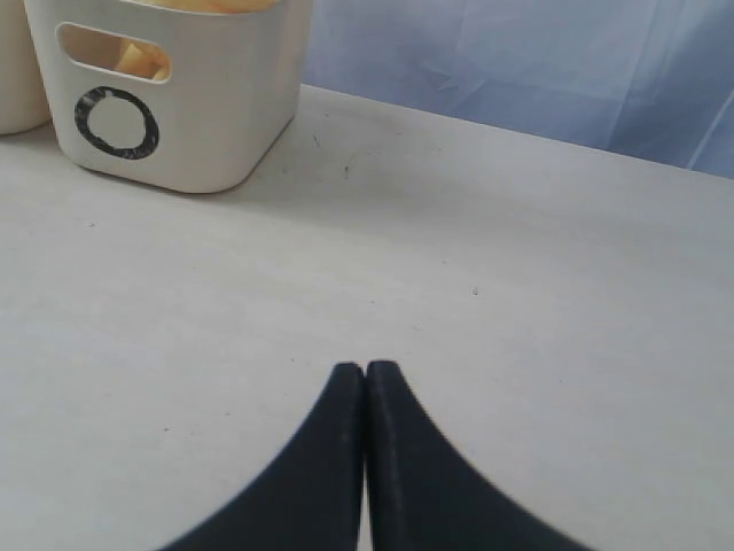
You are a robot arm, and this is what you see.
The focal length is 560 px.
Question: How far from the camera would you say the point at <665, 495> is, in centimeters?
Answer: 30.3 cm

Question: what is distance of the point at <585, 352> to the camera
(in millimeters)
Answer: 381 mm

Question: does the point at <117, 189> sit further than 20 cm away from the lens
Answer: yes

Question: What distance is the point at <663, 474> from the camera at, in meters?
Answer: 0.313 m

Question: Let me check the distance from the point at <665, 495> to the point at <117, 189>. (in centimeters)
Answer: 41.9 cm

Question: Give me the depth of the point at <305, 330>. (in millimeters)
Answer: 356 mm

